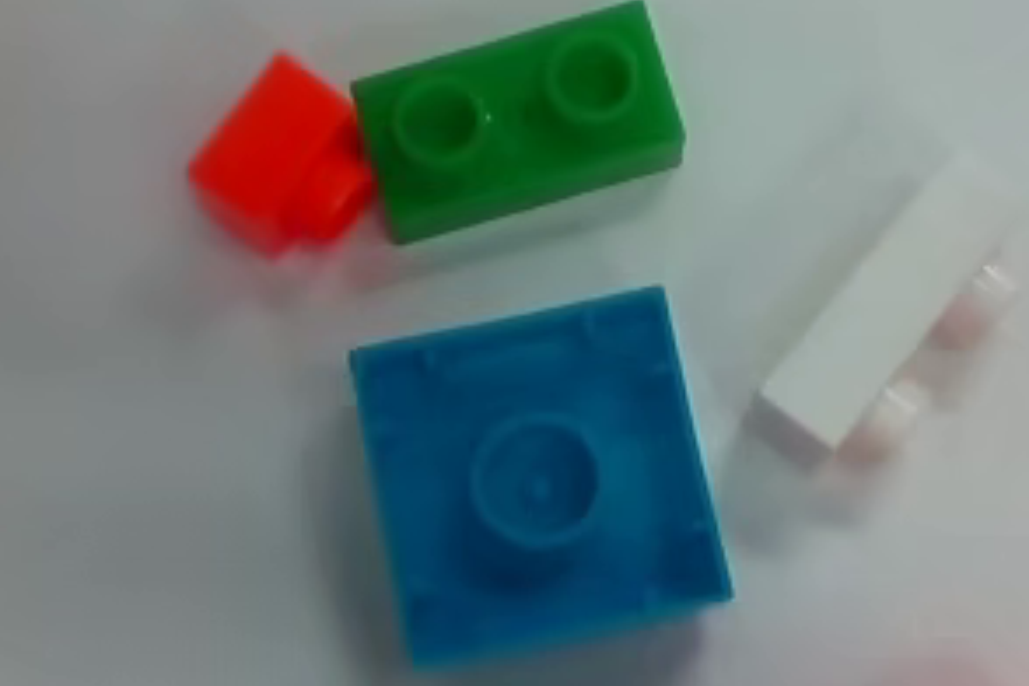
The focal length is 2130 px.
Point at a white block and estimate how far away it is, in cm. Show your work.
Location: (918, 274)
Edge pixels: (803, 433), (1010, 191)
Size in pixels = sqrt((1010 - 803)^2 + (433 - 191)^2) = 318 px
Actual size: about 3.2 cm
Depth = focal length * actual size / size in pixels = 2130 * 3.2 / 318 = 21.4 cm
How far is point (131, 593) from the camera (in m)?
0.218
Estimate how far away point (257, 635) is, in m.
0.217
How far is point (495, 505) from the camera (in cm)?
20.9
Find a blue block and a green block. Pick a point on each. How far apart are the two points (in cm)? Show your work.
Blue block: at (537, 467), depth: about 21.0 cm
Green block: at (561, 110), depth: about 21.4 cm
Gap across the image: about 3.6 cm
Depth gap = 21.4 - 21.0 = 0.4 cm
Total distance = sqrt(gap across the image^2 + depth gap^2) = sqrt(3.6^2 + 0.4^2) = 3.6 cm
